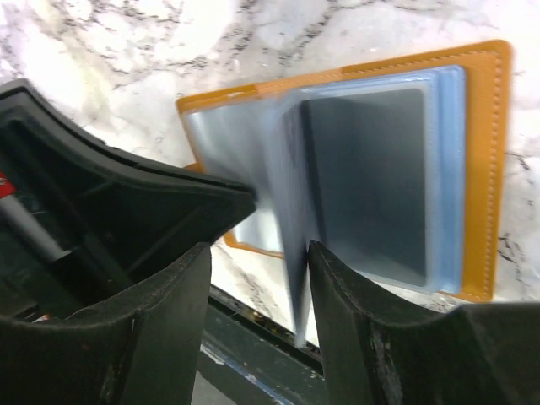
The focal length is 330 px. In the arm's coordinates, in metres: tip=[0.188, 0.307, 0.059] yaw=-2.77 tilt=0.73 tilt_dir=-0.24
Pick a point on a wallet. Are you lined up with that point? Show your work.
Wallet: at (374, 159)
Spot straight below the gripper: (310, 208)
Error right in the picture: about 0.034 m
Error up in the picture: about 0.038 m
Picture right, in the arm's axes = (cos(yaw), sin(yaw)) = (cos(-2.77), sin(-2.77)) = (-0.932, -0.363)
Picture up, in the arm's axes = (-sin(yaw), cos(yaw)) = (0.363, -0.932)
Move = error right * picture right + error up * picture up = 0.034 * (-0.932, -0.363) + 0.038 * (0.363, -0.932) = (-0.018, -0.048) m
New position = tip + move = (0.188, 0.307) + (-0.018, -0.048) = (0.170, 0.259) m
Length of the move = sqrt((-0.018)^2 + (-0.048)^2) = 0.051 m
Lined up (within 0.02 m)? 0.051 >= 0.02, so no
